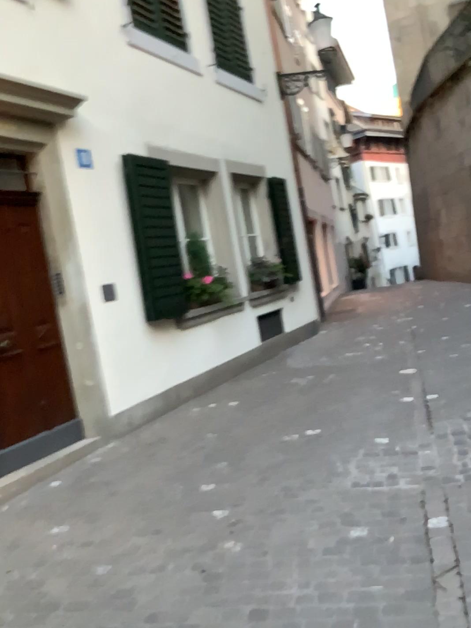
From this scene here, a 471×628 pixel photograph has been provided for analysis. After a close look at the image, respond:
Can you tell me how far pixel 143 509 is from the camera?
12.9ft

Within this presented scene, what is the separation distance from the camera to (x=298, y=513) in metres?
3.64

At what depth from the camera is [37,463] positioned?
4942 mm

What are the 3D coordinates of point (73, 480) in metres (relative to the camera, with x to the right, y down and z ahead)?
(-1.05, 1.08, 4.58)

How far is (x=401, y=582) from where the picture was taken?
109 inches

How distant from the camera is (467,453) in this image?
4.14m

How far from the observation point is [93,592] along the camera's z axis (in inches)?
118

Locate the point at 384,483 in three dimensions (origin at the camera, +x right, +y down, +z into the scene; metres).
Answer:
(0.83, 0.94, 3.91)

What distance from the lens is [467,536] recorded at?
3.09 metres

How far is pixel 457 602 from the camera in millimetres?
2563

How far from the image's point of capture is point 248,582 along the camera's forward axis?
2.93 m
